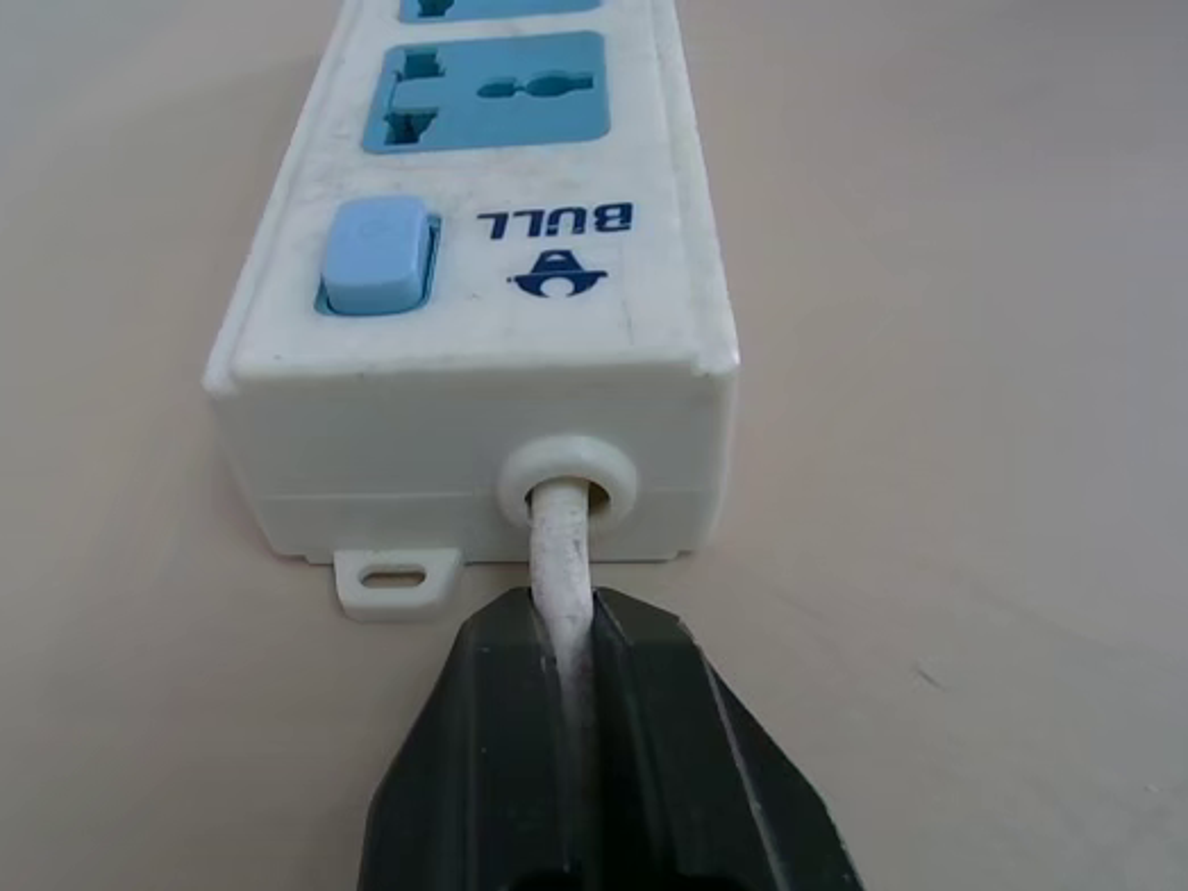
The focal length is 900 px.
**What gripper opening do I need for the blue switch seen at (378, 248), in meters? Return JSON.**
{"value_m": 0.012}

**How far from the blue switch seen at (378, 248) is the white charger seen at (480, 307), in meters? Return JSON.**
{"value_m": 0.014}

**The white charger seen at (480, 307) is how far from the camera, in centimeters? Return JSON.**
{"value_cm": 9.8}

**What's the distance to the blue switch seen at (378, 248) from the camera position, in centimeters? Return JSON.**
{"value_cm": 10.1}

